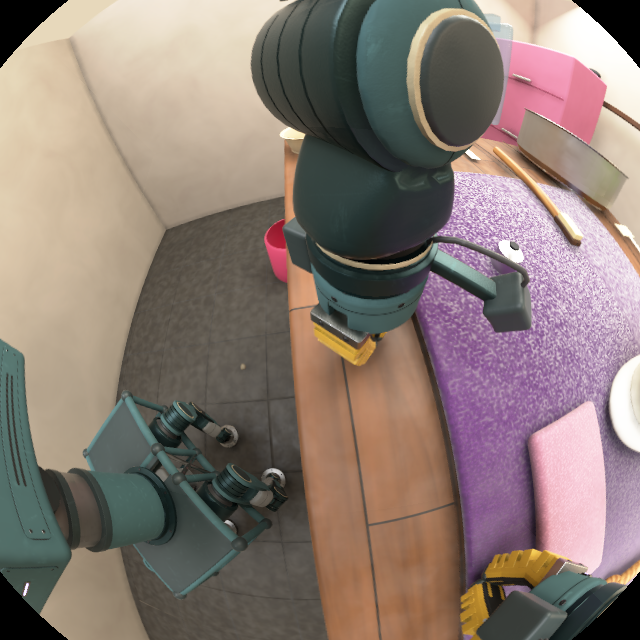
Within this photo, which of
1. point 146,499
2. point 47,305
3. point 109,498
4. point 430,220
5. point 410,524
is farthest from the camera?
point 47,305

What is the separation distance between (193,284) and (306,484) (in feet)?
4.646

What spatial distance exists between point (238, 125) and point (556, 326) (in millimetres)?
1737

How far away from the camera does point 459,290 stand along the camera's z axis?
23.2 cm

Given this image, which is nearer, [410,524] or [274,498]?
[410,524]

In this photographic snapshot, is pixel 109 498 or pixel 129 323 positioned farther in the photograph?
pixel 129 323

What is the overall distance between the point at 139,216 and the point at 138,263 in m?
0.371

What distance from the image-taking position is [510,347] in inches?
7.59

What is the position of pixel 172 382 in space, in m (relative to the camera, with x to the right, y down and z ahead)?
(-0.723, 0.306, 1.027)

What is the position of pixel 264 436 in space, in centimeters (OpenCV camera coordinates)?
(-21.9, 46.0, 87.7)

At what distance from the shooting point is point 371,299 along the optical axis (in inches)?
4.69

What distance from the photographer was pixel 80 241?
0.824 m

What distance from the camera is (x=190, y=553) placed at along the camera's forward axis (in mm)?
291

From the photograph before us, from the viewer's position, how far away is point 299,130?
0.075m

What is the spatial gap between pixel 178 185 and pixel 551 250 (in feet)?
6.625

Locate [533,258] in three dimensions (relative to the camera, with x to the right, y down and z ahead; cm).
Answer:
(29.9, -8.6, 24.4)

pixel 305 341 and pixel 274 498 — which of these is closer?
pixel 305 341

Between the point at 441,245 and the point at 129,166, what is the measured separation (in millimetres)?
2022

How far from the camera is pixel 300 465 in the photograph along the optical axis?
0.809 metres

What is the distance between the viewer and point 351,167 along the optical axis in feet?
0.230

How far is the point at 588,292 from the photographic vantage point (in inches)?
8.10

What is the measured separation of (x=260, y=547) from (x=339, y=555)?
0.879 meters

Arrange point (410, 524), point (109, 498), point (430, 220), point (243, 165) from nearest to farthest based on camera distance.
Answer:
point (430, 220)
point (410, 524)
point (109, 498)
point (243, 165)
